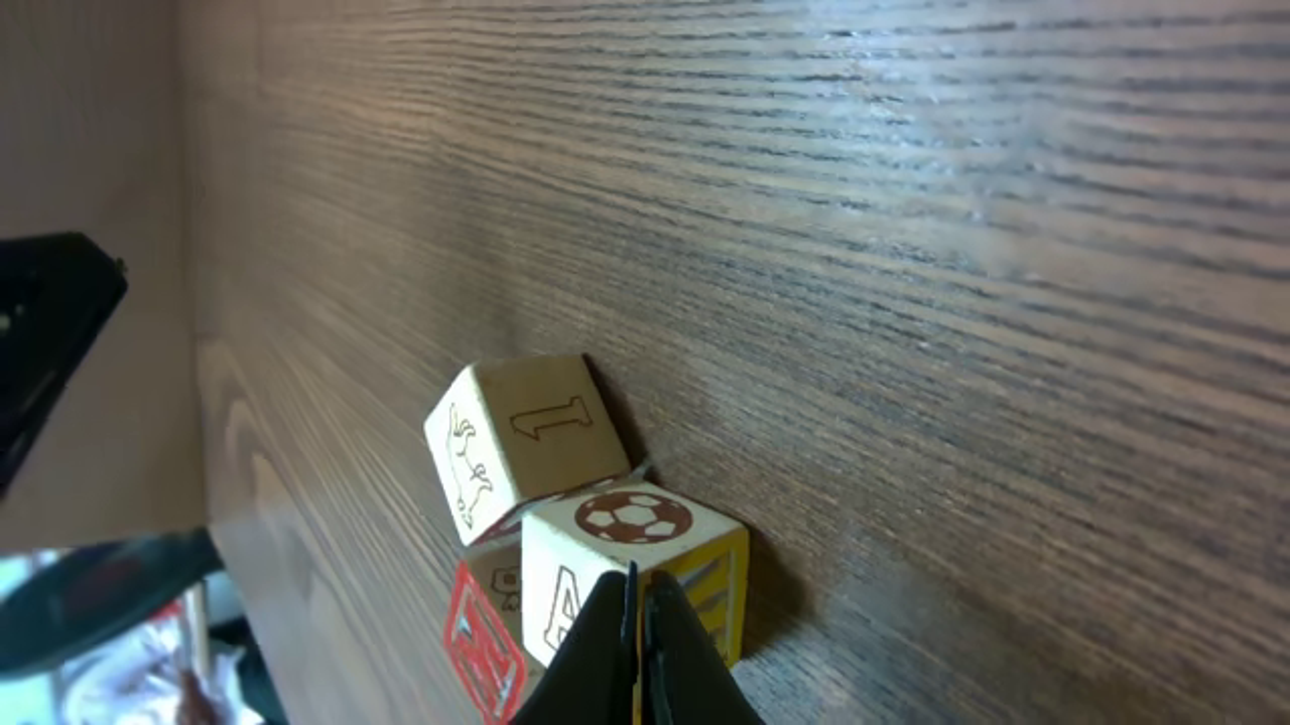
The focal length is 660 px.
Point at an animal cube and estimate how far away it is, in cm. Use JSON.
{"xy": [521, 436], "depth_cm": 12.8}
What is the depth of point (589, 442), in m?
0.135
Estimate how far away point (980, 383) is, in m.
0.083
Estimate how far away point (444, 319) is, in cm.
19.5
